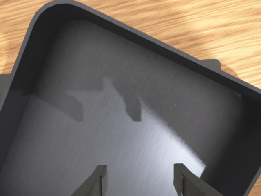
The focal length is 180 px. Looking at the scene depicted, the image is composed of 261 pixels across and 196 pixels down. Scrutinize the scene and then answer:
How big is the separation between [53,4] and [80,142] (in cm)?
17.3

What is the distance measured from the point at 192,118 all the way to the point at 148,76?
8.5 cm

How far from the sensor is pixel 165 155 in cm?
25.8

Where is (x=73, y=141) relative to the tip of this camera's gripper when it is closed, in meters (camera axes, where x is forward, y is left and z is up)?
(0.085, 0.090, 0.012)

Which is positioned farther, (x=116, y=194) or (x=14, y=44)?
(x=116, y=194)

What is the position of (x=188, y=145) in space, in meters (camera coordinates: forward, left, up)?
(0.256, -0.082, -0.067)

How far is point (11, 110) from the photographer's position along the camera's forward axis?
218mm

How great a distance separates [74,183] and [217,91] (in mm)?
241

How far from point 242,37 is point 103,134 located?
228 mm

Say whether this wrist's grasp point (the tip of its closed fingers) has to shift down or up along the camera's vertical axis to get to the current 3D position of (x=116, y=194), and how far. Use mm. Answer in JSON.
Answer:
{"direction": "down", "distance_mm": 69}

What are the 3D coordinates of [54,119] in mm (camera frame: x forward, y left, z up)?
(253, 106, -29)

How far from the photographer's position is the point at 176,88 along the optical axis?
247 mm

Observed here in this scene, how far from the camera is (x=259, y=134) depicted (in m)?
0.224

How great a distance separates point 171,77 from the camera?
245 mm

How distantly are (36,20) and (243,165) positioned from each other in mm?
291

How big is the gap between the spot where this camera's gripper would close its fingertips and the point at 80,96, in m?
0.132

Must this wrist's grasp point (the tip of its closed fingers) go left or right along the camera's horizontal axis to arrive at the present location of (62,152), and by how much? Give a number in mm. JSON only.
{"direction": "left", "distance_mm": 106}

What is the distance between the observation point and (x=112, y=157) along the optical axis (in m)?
0.259

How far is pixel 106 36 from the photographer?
0.786 ft

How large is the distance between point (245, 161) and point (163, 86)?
137mm

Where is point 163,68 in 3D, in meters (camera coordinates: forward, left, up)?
(0.244, -0.043, 0.039)

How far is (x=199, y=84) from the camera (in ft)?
0.806

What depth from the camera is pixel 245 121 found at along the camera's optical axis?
9.87 inches
